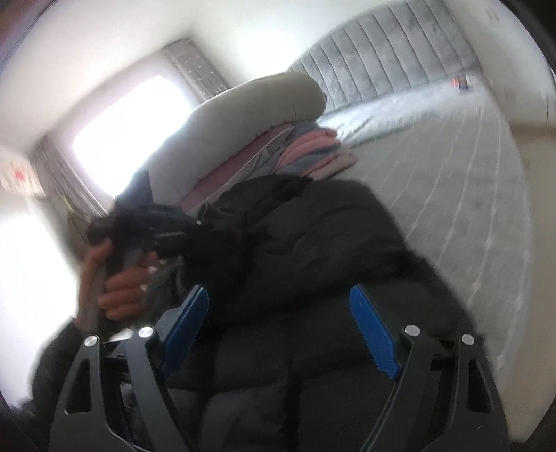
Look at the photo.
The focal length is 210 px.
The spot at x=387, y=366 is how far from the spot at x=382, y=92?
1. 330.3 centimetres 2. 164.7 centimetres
2
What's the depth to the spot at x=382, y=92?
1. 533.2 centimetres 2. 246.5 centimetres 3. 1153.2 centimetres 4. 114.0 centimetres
4
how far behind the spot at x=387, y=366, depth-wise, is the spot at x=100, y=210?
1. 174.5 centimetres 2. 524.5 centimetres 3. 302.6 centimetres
1
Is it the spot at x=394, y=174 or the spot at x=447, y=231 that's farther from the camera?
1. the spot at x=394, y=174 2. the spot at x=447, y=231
1
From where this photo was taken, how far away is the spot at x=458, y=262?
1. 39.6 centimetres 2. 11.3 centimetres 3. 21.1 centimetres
3
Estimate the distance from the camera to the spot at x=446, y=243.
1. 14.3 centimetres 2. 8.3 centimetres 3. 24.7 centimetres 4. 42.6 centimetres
3
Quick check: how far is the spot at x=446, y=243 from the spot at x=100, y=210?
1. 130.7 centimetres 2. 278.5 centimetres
2
